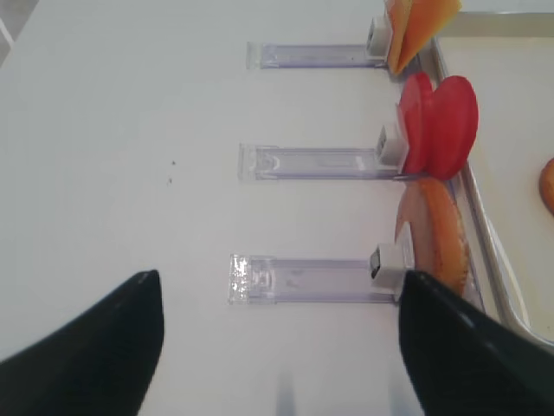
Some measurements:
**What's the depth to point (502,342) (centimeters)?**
approximately 8.0 centimeters

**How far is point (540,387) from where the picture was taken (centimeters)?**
approximately 6.5 centimeters

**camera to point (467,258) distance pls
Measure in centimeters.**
approximately 24.0 centimeters

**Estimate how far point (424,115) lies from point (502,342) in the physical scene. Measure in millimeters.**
approximately 277 millimeters

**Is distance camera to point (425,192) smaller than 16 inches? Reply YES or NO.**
YES

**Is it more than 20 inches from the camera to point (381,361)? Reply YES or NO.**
NO

